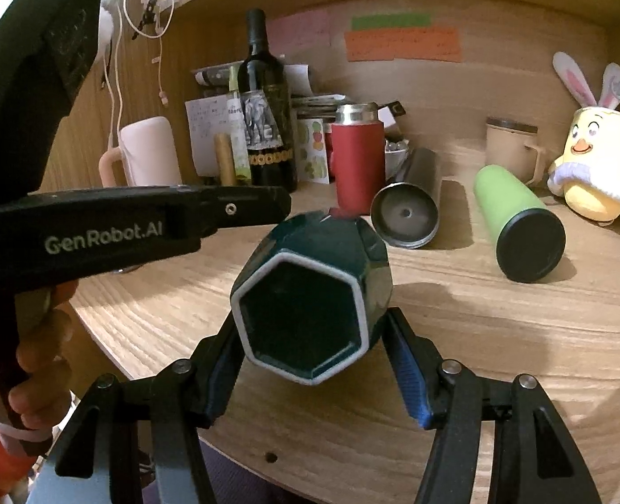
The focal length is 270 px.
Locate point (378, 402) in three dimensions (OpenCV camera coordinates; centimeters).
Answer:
(3.4, 7.6, 12.2)

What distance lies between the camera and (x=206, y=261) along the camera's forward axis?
0.851 ft

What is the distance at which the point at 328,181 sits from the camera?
0.439 metres

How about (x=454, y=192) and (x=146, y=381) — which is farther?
(x=454, y=192)

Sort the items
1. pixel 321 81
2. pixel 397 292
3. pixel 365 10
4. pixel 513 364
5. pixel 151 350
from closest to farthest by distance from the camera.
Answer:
pixel 513 364 < pixel 151 350 < pixel 397 292 < pixel 365 10 < pixel 321 81

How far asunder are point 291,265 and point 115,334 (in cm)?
18.7

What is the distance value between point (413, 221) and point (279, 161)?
226 mm

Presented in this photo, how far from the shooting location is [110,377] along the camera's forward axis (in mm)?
65

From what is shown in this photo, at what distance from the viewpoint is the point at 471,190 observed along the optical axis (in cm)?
36.7

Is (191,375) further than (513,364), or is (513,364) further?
(513,364)

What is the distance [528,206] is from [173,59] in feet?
1.826

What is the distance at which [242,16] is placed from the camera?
0.386 meters

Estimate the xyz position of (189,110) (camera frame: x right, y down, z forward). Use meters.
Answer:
(-0.223, -0.256, 0.420)

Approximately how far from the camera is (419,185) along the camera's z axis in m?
0.223

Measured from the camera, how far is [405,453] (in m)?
0.094

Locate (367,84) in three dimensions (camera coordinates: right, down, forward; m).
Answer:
(0.105, -0.308, 0.430)

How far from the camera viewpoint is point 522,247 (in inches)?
6.55

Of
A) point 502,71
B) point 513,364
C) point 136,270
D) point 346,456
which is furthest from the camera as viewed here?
point 502,71

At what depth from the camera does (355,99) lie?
1.493 feet

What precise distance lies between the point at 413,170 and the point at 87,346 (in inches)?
21.28

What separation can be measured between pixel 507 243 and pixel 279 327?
0.184 m

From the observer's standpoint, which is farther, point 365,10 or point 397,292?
point 365,10

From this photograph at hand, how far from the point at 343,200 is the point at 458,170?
0.875 ft
